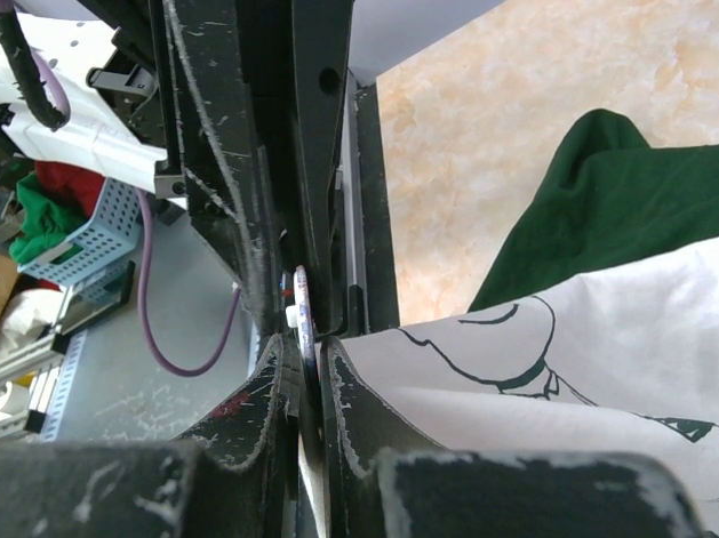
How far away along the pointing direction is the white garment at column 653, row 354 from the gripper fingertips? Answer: 6.7cm or so.
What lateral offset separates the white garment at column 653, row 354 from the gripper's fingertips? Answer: 19.3cm right.
